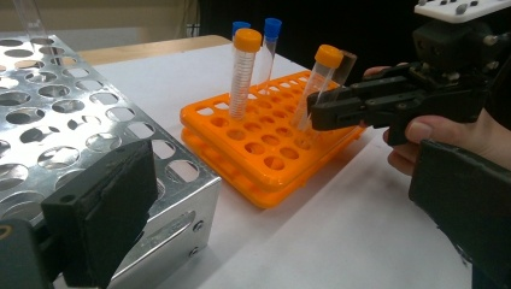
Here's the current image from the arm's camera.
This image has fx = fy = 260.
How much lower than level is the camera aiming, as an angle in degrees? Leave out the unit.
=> 37
